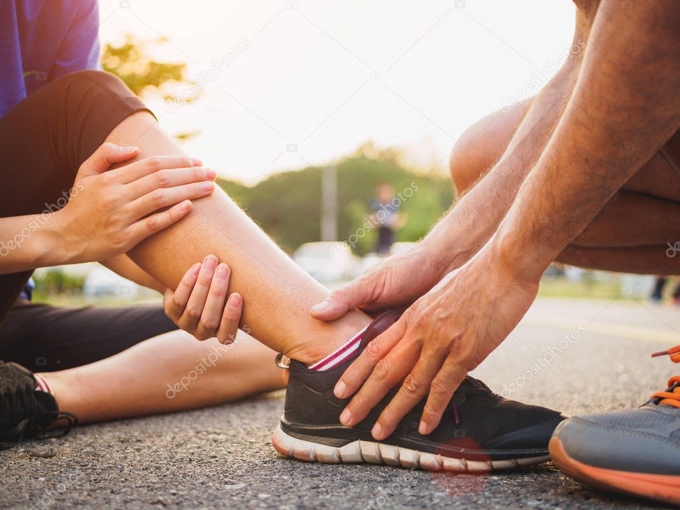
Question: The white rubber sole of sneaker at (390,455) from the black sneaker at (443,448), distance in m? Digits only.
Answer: 0.053

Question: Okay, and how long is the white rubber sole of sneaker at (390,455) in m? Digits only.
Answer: 0.263

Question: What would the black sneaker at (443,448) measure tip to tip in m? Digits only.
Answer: 0.252

